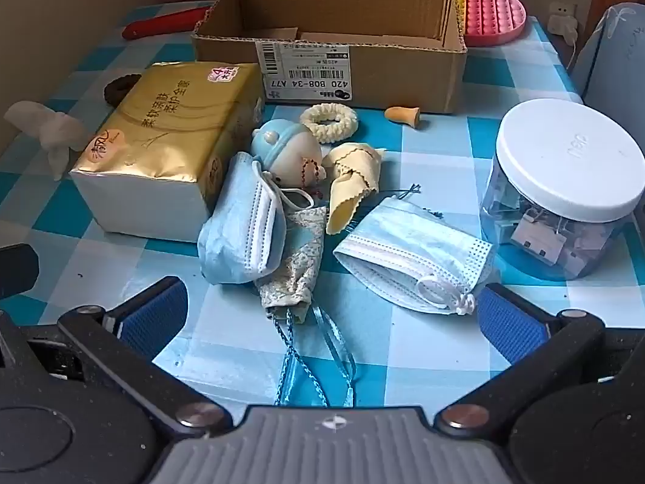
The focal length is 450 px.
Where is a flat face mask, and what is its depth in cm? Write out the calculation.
Pixel: (410, 258)
Opposite edges: (392, 303), (437, 217)
Size in the image = √((437 - 392)² + (303 - 217)²) = 97 px
Physical size ≈ 5.6 cm
Depth = focal length × physical size / size in the image = 450 × 5.6 / 97 = 26.0 cm
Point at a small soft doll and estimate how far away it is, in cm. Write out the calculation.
Pixel: (290, 152)
Opposite edges: (265, 123), (315, 187)
Size in the image = √((315 - 265)² + (187 - 123)²) = 81 px
Physical size ≈ 5.5 cm
Depth = focal length × physical size / size in the image = 450 × 5.5 / 81 = 30.6 cm
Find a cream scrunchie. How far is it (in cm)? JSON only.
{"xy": [331, 123], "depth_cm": 37.2}
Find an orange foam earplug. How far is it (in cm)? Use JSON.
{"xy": [404, 116], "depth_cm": 36.3}
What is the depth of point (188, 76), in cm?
32.0
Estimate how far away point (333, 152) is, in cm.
31.6
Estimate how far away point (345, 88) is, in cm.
37.0
